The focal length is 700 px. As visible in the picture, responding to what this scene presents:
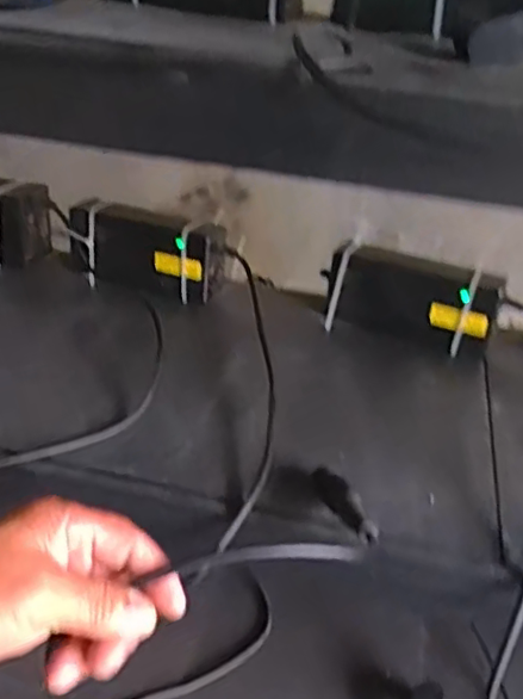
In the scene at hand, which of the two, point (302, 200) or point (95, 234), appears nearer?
point (95, 234)

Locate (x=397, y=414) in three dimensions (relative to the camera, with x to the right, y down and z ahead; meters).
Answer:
(0.121, 0.058, 0.624)

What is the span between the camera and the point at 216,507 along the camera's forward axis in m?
0.505

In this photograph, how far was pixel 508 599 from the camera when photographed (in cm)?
46.4

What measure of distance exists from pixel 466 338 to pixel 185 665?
43.9cm

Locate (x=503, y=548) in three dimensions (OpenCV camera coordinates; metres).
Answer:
(0.169, 0.139, 0.488)

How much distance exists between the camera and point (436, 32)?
0.599 meters

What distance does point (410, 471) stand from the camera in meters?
0.554

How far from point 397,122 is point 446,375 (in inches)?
15.94

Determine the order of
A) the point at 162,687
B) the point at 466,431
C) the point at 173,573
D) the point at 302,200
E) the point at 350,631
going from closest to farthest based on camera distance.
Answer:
the point at 173,573, the point at 466,431, the point at 162,687, the point at 350,631, the point at 302,200

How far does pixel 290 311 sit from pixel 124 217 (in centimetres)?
21.7

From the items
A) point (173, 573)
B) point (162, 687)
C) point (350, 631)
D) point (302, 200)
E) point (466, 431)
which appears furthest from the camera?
point (302, 200)

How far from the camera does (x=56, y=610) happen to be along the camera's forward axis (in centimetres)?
31.7

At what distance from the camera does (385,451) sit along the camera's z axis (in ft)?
1.883

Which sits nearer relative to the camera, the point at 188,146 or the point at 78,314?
the point at 188,146

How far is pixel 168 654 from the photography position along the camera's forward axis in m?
0.713

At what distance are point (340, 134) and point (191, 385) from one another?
343mm

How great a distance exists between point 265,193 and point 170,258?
2.329 ft

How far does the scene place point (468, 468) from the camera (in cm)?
56.4

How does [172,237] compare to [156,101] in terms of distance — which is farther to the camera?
[172,237]

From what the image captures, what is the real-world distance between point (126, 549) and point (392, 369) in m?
0.411

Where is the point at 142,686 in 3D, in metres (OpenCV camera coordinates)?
(-0.118, 0.334, 0.690)

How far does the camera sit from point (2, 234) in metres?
0.801
